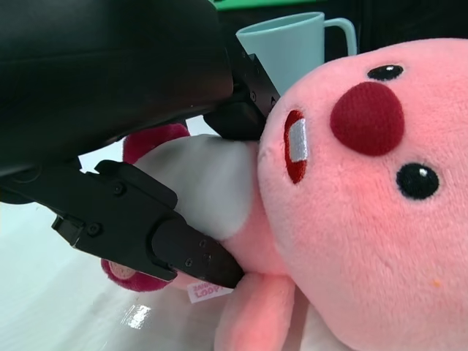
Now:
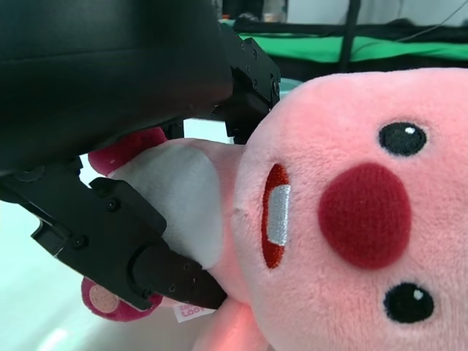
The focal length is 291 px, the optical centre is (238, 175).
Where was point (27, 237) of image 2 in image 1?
hidden
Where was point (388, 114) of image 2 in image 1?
moved
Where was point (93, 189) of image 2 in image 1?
on the gripper
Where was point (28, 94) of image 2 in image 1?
on the gripper
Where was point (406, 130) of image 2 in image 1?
moved
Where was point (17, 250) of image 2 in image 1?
hidden
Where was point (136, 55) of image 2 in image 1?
on the gripper
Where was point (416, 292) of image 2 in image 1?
moved
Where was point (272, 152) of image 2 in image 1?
moved
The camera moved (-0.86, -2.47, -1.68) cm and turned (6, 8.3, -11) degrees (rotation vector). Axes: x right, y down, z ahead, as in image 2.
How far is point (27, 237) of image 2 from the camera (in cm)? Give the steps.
In image 1: hidden, so can't triangulate
Depth ≈ 22.5 cm
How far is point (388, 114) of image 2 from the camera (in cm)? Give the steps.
In image 1: it moved, so can't triangulate
Depth ≈ 7.2 cm
